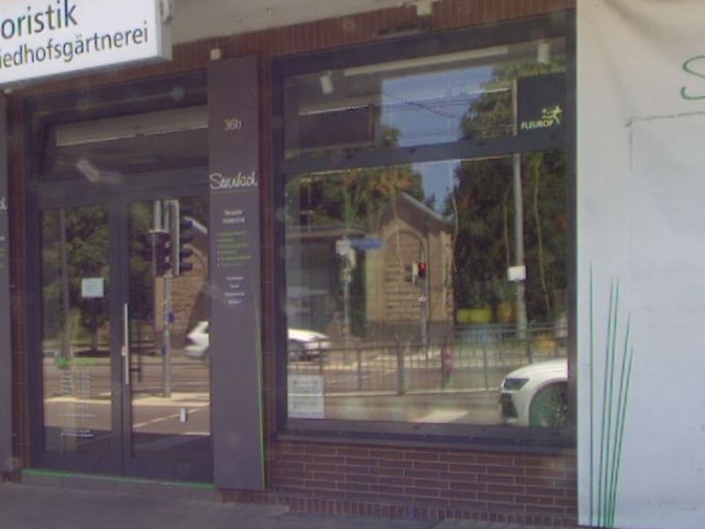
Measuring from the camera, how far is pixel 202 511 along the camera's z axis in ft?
23.3

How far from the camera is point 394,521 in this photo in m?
6.82

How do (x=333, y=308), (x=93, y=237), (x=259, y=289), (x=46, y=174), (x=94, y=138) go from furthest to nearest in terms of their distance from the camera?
(x=93, y=237), (x=94, y=138), (x=46, y=174), (x=333, y=308), (x=259, y=289)

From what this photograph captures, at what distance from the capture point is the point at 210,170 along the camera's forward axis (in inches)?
296

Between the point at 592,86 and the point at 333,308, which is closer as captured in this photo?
the point at 592,86

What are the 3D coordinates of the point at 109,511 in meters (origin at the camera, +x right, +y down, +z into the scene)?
(-1.75, 1.70, 7.13)

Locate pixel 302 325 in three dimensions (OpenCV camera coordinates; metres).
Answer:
(-0.40, 0.44, 7.81)

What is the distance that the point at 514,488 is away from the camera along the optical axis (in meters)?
6.69

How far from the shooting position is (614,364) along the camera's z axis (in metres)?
6.46

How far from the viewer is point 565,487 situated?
656 centimetres

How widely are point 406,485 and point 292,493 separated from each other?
0.85m

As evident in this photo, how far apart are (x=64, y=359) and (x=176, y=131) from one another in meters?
2.36

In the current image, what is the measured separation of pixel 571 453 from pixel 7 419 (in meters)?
4.43

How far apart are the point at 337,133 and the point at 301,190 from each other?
7.29 feet

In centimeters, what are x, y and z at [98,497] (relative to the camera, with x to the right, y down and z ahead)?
(-193, 170, 753)

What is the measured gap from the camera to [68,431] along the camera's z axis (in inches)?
349

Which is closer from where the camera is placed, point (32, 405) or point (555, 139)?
point (555, 139)

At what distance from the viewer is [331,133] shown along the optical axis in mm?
9976

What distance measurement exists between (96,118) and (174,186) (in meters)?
1.19

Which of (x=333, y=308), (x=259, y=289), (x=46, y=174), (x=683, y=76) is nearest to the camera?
(x=683, y=76)

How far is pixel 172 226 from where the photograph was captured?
15.1 meters

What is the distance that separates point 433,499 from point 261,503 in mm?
1261

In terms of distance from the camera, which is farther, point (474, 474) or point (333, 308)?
point (333, 308)
